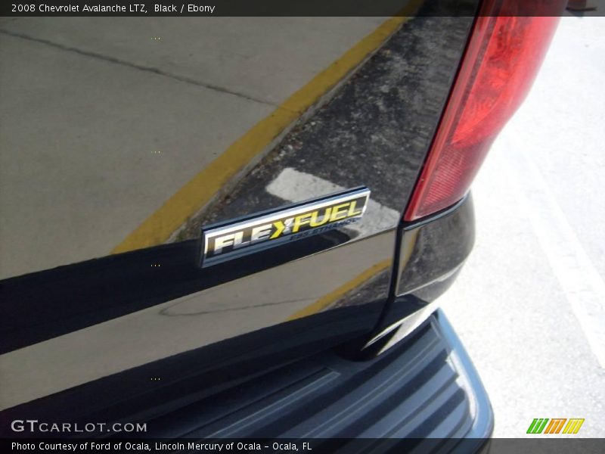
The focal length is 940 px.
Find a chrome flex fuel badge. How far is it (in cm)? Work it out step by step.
Pixel: (280, 225)
Opposite edges: (202, 249), (368, 199)
Size in pixels = sqrt((368 - 202)^2 + (249 - 199)^2) = 173 px
True size: about 13.5 cm
Distance = focal length * true size / size in pixels = 940 * 13.5 / 173 = 73.4 cm
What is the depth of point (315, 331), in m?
0.835
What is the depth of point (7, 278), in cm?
64.2
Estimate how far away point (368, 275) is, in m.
0.826
